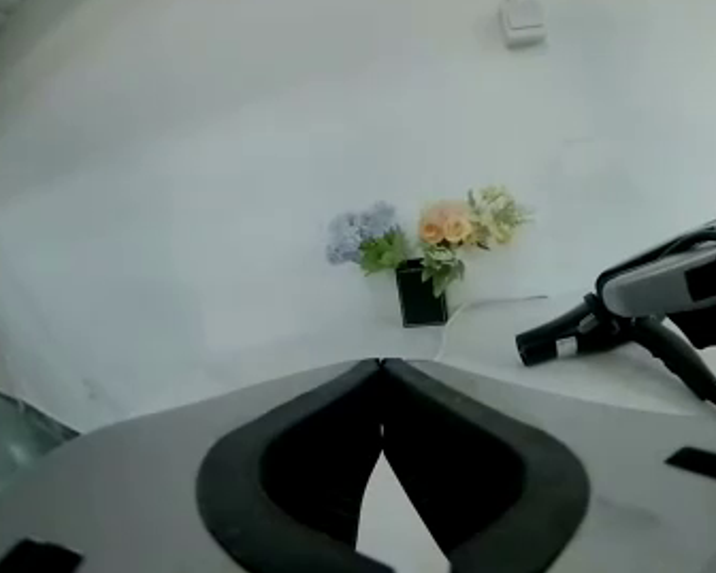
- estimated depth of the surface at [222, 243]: 86.4 centimeters
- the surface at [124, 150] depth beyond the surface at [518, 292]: 25.1 centimeters
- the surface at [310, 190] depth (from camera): 74.6 centimeters
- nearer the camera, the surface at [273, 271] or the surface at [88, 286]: The surface at [273, 271]
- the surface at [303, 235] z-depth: 78.1 centimeters
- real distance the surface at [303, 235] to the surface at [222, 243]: 25.7 centimeters
